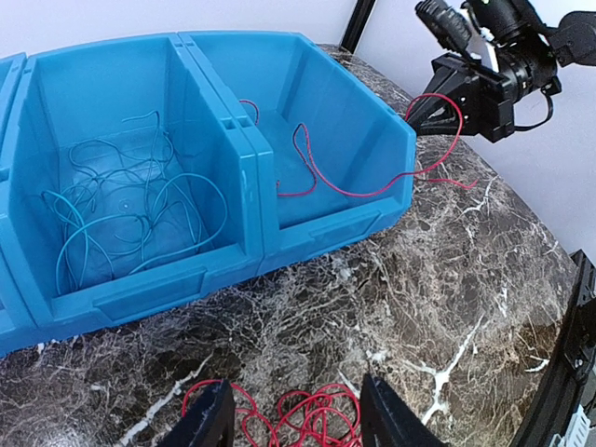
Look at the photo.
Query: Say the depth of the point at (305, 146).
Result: 37.6 centimeters
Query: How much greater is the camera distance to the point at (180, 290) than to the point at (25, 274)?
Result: 6.7 centimeters
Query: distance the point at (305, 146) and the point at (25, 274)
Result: 31.8 centimeters
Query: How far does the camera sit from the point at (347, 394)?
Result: 21.4 centimeters
